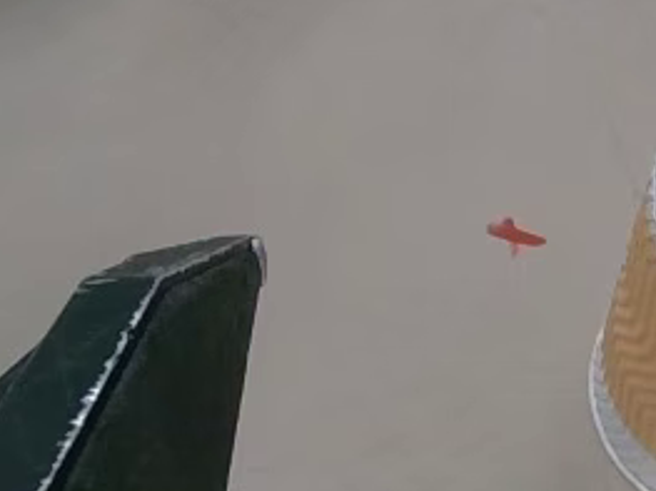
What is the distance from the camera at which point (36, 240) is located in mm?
303

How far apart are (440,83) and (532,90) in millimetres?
29

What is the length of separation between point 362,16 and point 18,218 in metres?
0.123

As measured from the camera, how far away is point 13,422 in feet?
0.218

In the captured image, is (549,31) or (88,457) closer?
(88,457)

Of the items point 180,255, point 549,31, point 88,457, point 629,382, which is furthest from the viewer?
point 549,31

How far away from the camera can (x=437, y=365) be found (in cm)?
25.7

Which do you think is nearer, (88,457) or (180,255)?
(88,457)

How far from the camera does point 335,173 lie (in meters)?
0.296

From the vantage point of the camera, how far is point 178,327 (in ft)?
0.261

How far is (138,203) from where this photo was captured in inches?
11.94

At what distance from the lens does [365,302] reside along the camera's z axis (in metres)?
0.271

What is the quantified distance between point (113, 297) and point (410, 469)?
0.178 m

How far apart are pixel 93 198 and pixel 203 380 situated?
0.755 ft

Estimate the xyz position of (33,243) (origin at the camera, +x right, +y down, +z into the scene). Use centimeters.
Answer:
(-8.2, -0.1, 30.2)

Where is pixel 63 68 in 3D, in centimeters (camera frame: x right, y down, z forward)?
(-8.4, -5.8, 33.9)

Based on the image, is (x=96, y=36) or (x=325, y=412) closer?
(x=325, y=412)

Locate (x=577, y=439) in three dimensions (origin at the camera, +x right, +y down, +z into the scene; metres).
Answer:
(0.062, 0.048, 0.240)

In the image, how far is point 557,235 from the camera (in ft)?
0.887

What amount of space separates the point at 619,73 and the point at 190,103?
0.441 feet

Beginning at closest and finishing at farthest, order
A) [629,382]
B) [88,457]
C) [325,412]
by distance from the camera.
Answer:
1. [88,457]
2. [629,382]
3. [325,412]

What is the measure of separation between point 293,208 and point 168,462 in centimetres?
21.7

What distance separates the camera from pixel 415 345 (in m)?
0.262
